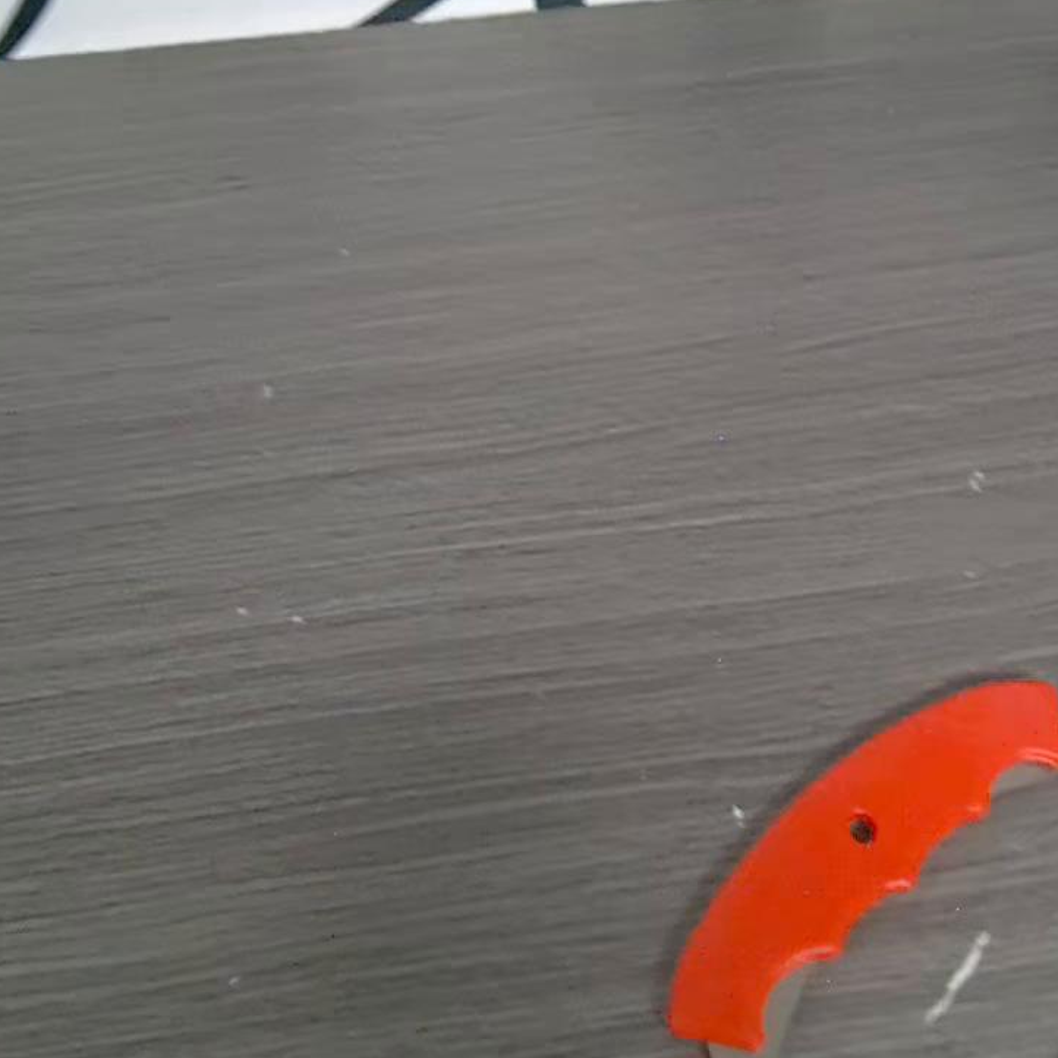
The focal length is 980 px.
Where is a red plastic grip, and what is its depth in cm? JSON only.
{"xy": [843, 850], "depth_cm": 21.8}
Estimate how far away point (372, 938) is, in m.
0.21
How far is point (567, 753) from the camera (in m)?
0.23
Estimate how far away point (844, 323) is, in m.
0.29
